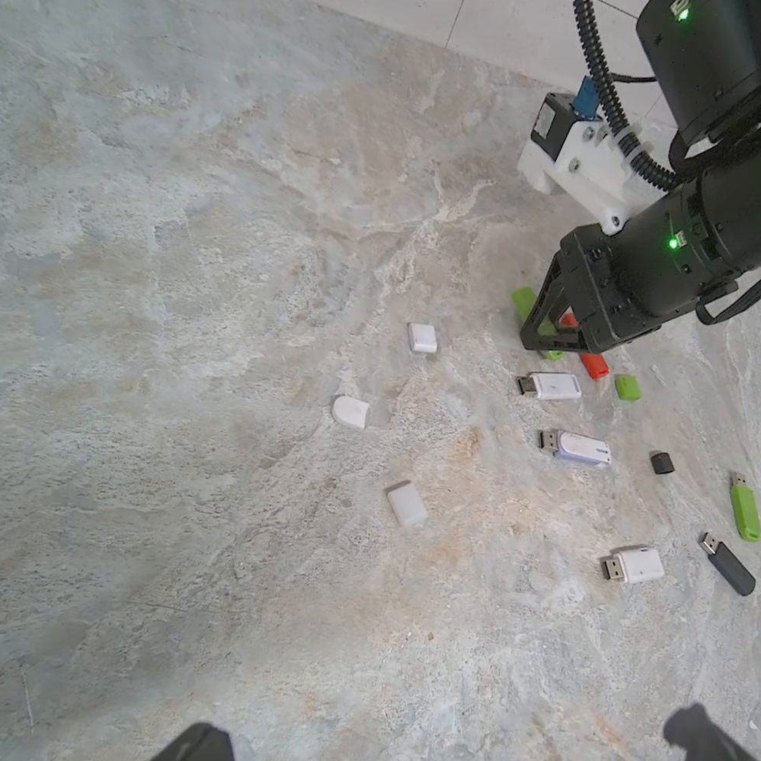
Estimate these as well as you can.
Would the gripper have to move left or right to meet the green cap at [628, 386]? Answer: right
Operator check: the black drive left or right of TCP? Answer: right
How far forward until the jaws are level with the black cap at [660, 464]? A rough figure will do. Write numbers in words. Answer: two hundred eighty-four millimetres
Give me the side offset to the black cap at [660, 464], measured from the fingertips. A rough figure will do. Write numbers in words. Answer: one hundred fifty-six millimetres to the right
